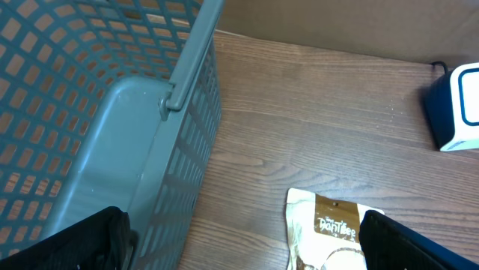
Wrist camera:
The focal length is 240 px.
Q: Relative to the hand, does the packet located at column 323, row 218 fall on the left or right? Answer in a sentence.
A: Horizontally, the packet located at column 323, row 218 is offset from the gripper to the right.
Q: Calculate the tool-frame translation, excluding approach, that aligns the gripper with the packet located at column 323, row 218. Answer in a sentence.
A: To center the packet located at column 323, row 218 on the tool axis, the gripper moves 126 mm to the right and 203 mm down.
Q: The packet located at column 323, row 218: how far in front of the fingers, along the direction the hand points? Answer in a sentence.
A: Moving straight along its axis, the tool tip reaches the level of the packet located at column 323, row 218 after 205 mm.
